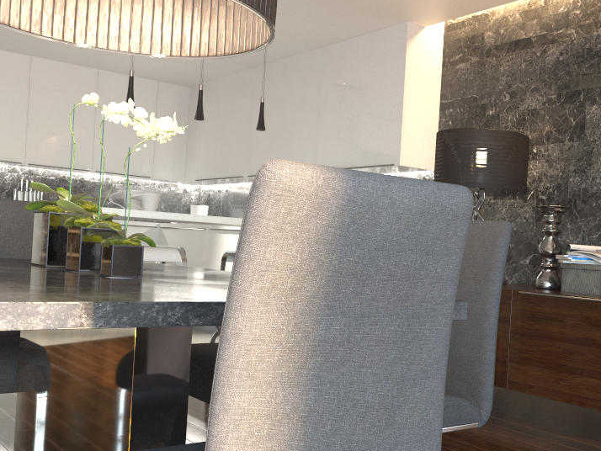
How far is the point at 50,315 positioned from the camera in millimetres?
1117

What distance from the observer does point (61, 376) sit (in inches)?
76.5

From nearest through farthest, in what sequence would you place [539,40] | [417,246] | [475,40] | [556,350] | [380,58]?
[417,246] < [556,350] < [539,40] < [475,40] < [380,58]

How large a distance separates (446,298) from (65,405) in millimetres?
1172

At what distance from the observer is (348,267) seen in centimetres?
99

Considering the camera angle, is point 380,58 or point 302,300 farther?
point 380,58

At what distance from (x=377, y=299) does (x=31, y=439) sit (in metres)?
1.47

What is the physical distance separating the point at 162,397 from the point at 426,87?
13.9 ft

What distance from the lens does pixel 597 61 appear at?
4.29 m

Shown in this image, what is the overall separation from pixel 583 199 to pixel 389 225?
365cm

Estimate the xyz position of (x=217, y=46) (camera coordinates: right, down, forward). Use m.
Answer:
(-0.23, -0.52, 2.23)

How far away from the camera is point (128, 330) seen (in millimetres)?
1584

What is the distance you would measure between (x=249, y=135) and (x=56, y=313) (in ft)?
20.2

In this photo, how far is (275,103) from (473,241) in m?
4.90

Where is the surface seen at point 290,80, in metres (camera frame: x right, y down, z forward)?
(-0.07, -1.27, 6.61)

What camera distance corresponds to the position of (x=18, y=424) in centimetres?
226

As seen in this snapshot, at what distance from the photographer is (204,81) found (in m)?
8.01

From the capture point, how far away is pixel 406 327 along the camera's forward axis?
42.1 inches

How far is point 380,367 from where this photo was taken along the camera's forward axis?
105cm

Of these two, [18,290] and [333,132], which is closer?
[18,290]

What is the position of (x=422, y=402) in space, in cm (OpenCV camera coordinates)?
(18, 27, 111)

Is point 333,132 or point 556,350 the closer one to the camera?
point 556,350

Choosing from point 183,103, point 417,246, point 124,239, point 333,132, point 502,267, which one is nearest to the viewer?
point 417,246
